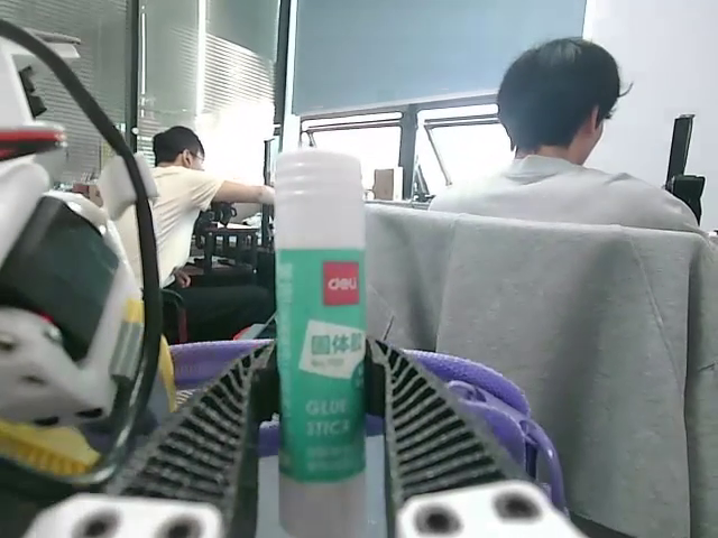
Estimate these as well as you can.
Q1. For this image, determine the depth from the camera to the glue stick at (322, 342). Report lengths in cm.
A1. about 12.1 cm

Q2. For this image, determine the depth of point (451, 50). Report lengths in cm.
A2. about 284.2 cm

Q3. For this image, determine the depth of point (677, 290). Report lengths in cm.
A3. about 52.8 cm

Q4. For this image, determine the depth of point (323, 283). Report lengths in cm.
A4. about 12.0 cm

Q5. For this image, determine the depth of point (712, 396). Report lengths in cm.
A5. about 55.0 cm

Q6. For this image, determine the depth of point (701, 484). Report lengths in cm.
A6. about 55.7 cm

